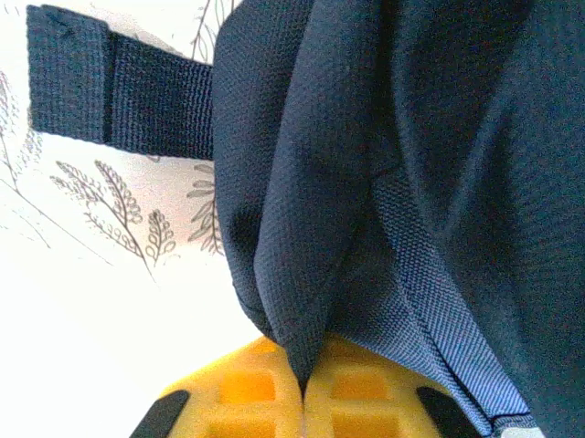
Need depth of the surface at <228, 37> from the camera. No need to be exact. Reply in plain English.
In this image, the depth of the surface at <228, 37> is roughly 3 in.

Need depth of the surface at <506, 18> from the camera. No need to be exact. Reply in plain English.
In this image, the depth of the surface at <506, 18> is roughly 3 in.

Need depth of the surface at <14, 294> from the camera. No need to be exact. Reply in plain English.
In this image, the depth of the surface at <14, 294> is roughly 3 in.

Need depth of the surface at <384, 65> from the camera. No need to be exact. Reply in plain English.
In this image, the depth of the surface at <384, 65> is roughly 3 in.

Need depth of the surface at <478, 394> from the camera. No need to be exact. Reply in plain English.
In this image, the depth of the surface at <478, 394> is roughly 4 in.

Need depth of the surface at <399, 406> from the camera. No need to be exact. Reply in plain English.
In this image, the depth of the surface at <399, 406> is roughly 2 in.

